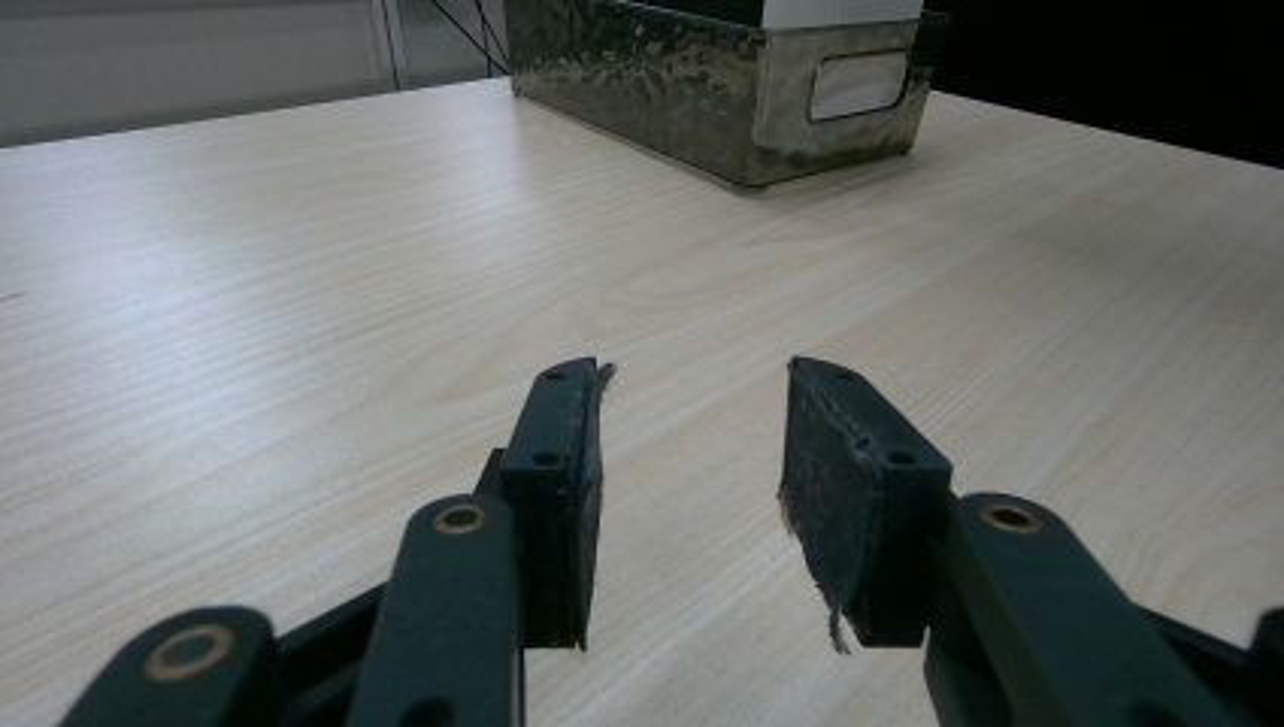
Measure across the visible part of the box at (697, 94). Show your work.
True size ≈ 28.5 cm
Endpoints: (513, 87), (921, 103)
Size in the image = √((921 − 513)² + (103 − 87)²) = 408 px
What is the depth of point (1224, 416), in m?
0.22
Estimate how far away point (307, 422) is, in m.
0.20
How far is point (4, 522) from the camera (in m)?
0.16
